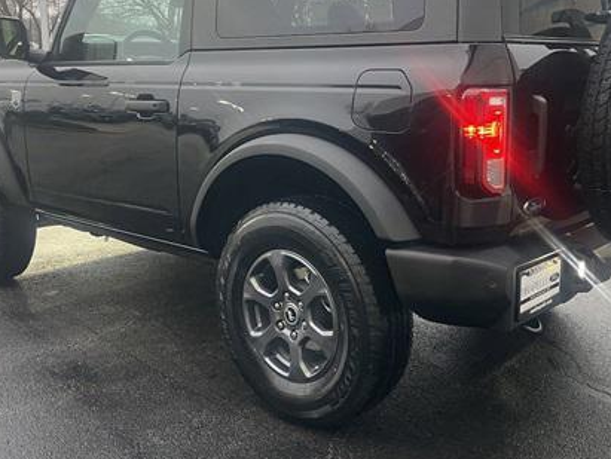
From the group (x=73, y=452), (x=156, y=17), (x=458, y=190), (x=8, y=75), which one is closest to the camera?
(x=458, y=190)

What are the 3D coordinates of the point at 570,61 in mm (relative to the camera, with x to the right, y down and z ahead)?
(1003, -636, 2587)

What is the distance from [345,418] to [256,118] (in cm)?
121

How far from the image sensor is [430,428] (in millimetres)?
2846

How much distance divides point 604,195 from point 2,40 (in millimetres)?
3190

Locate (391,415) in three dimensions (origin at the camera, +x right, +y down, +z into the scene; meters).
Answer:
(0.36, 0.77, 2.96)

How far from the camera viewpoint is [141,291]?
15.0 feet

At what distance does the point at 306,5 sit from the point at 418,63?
2.23 ft

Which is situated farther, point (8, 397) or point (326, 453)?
point (8, 397)

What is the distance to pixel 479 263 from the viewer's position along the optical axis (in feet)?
7.63

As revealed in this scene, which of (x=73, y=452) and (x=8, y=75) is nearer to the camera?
(x=73, y=452)

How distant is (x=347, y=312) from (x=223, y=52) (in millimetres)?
1259

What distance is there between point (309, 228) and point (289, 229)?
10cm

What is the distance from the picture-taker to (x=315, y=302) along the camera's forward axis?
279 centimetres

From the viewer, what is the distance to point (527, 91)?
93.4 inches

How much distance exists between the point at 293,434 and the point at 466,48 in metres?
1.62

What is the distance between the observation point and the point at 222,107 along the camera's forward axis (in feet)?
9.67

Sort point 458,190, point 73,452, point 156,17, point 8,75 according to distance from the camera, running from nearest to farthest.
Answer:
point 458,190
point 73,452
point 156,17
point 8,75

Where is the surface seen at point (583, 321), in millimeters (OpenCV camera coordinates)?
(1557, 518, 3901)

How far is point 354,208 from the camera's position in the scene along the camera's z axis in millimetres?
2707

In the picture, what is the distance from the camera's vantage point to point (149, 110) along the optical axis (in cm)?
324

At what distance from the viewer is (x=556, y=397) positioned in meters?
3.06

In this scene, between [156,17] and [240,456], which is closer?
[240,456]
